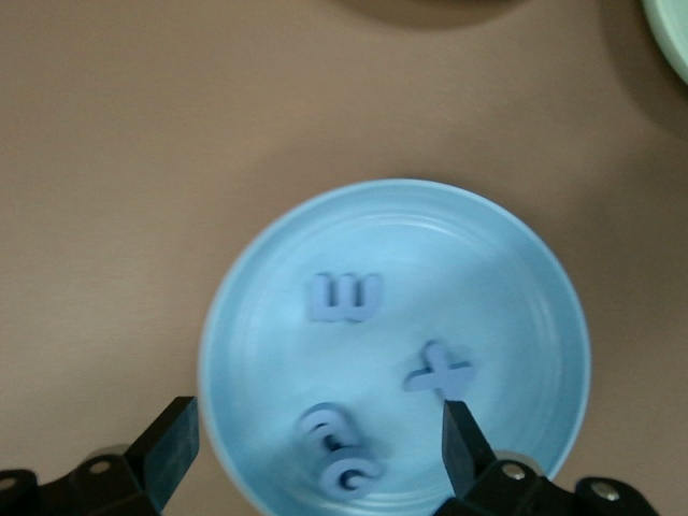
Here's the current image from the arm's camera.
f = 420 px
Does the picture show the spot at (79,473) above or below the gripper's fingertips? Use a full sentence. In the picture, the spot at (79,473) is below the gripper's fingertips.
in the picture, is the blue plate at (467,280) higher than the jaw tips Yes.
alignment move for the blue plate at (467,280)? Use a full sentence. Pointing the fingers straight at the blue plate at (467,280) calls for a shift of 7.5 cm to the right and 4.7 cm up.
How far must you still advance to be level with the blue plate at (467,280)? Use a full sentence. In the pointing direction, the distance still to close between the jaws and the blue plate at (467,280) is 6.7 cm.
